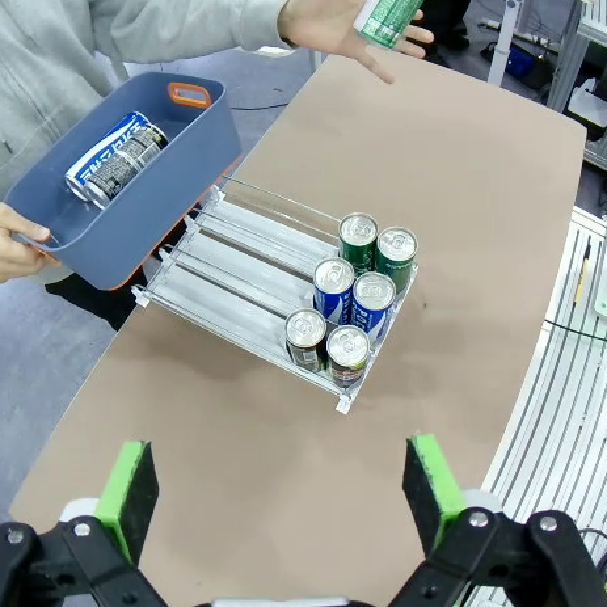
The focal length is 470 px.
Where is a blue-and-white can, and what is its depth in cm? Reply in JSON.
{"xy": [374, 293], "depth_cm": 56.2}
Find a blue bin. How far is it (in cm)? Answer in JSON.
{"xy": [109, 243], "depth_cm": 49.9}
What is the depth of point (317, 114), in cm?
89.1
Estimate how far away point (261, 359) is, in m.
0.691
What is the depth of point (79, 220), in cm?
60.4
